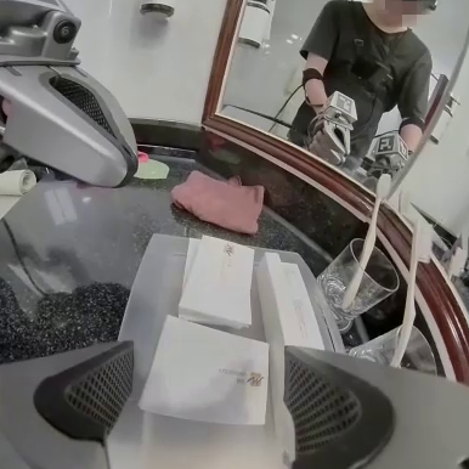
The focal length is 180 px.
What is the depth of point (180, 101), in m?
0.34
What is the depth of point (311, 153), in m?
0.25
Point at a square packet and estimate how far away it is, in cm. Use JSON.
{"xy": [210, 369], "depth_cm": 11.6}
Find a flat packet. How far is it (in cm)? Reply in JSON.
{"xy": [220, 278], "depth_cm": 14.6}
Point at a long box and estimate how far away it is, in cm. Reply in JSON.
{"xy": [288, 297], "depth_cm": 15.4}
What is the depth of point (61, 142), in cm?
6.7
